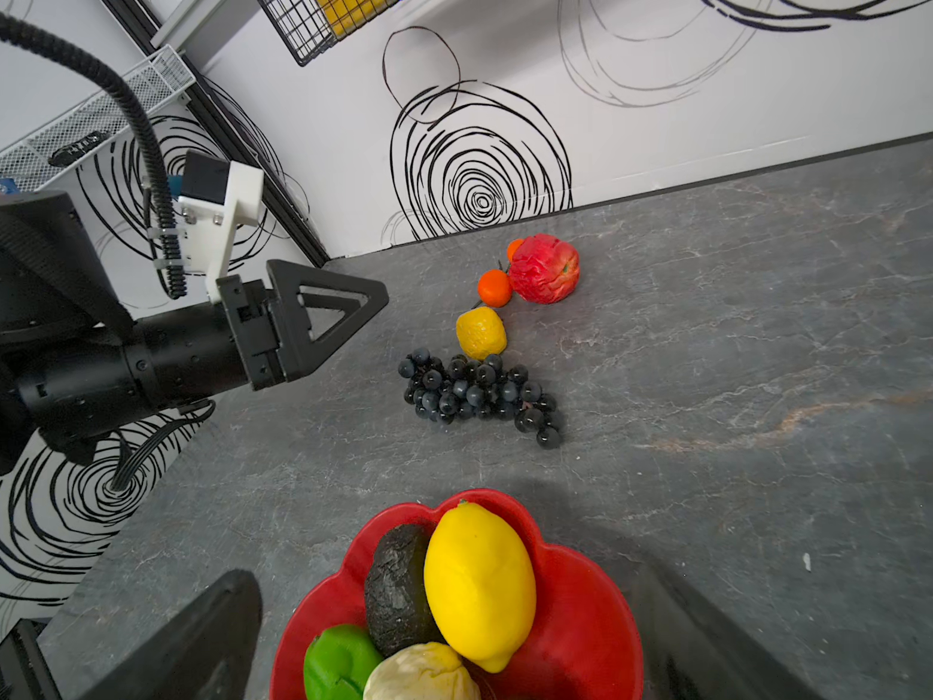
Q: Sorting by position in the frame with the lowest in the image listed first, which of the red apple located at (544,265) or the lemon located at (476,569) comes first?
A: the lemon
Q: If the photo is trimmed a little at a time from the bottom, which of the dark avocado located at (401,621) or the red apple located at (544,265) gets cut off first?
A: the dark avocado
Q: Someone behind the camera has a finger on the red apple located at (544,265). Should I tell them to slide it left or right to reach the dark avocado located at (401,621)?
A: left
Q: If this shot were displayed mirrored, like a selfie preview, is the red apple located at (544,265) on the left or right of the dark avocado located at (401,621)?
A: left
